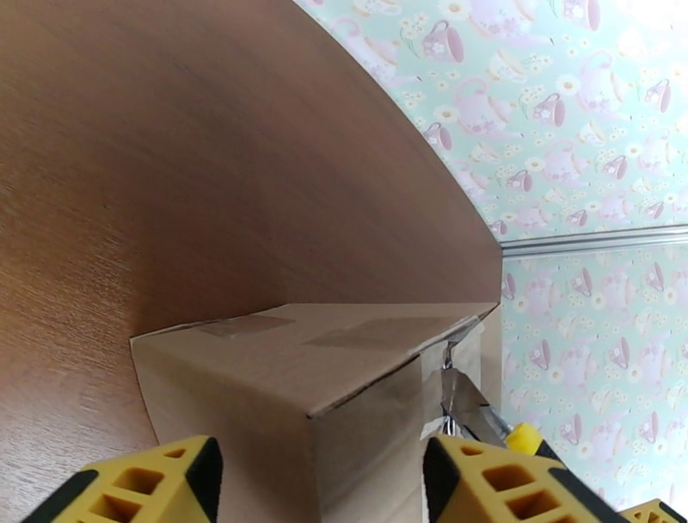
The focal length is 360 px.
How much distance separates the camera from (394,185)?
16.34 inches

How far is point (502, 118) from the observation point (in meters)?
0.455

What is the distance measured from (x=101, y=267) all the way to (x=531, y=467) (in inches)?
8.64

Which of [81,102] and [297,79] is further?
[297,79]

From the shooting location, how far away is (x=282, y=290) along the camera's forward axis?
28.4 centimetres

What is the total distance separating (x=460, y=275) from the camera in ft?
1.798

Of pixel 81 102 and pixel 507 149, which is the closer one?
pixel 81 102

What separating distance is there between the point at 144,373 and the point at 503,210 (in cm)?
71.6

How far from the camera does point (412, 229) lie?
0.440m

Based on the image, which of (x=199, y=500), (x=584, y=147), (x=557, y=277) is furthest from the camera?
(x=557, y=277)

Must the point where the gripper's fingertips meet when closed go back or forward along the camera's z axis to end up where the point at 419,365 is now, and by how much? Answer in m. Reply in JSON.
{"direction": "forward", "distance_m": 0.019}

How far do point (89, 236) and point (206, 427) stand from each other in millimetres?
132

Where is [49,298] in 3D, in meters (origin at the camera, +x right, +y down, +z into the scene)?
(-0.154, 0.015, 0.155)

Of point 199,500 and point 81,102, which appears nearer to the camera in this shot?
point 199,500

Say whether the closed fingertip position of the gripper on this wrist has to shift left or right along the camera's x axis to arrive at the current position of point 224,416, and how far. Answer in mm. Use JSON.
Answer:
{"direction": "left", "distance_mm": 36}

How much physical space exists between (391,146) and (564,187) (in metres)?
0.388

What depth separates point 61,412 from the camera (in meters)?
0.151

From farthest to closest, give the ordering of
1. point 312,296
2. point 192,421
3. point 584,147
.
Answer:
point 584,147 → point 312,296 → point 192,421

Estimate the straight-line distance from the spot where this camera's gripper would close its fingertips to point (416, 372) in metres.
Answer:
0.036

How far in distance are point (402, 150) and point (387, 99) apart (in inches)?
2.82

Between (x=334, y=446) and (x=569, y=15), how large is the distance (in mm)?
471

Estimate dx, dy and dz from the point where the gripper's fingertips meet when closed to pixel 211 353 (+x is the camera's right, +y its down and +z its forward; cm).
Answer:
(-5.0, -1.4, 5.3)

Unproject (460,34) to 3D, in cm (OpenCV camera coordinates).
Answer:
(16.4, -28.6, 34.3)

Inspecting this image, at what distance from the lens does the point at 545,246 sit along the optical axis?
73.1 cm

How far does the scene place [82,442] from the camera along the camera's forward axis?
158 mm

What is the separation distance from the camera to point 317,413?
81mm

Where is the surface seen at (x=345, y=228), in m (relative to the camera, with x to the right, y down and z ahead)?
(0.019, -0.040, 0.343)
